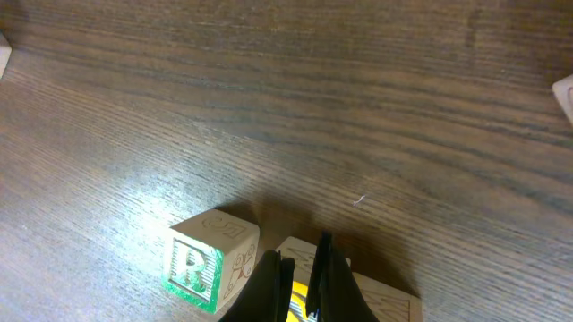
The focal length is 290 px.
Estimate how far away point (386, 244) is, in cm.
11.9
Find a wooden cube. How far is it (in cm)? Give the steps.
Position in the image: (211, 241)
Endpoints: (190, 301), (225, 212)
Apparent size = √((225 - 190)² + (301 - 212)²) = 96 px
Actual size ≈ 4.2 cm
Depth = focal length · actual size / apparent size = 290 · 4.2 / 96 = 12.7 cm
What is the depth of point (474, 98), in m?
0.10
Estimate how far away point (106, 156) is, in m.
0.18
